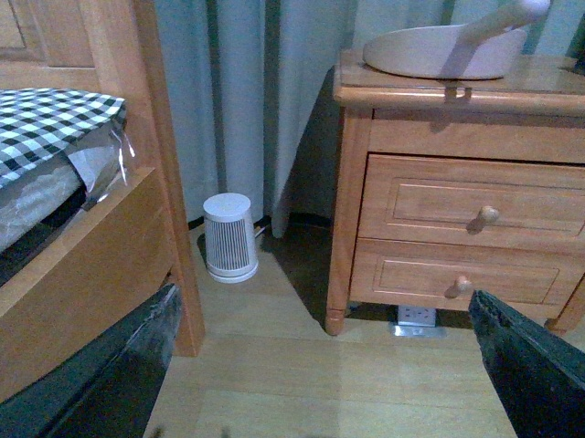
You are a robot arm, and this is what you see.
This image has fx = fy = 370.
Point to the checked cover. (50, 119)
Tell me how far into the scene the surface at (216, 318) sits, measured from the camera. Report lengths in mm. 811 mm
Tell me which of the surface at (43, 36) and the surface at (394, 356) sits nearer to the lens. the surface at (43, 36)
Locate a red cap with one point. not found
